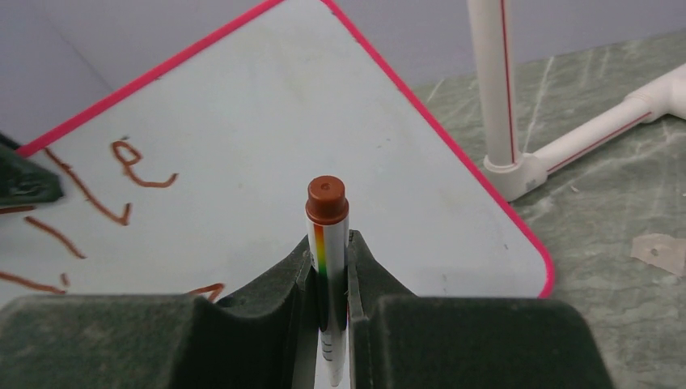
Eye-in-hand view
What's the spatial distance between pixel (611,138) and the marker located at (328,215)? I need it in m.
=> 0.361 metres
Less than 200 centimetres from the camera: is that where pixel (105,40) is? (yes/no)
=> yes
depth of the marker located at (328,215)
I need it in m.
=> 0.086 metres
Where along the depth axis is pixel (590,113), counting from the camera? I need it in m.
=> 0.383 metres
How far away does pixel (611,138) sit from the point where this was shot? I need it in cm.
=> 33.4 centimetres
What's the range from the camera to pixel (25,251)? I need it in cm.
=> 17.7 centimetres
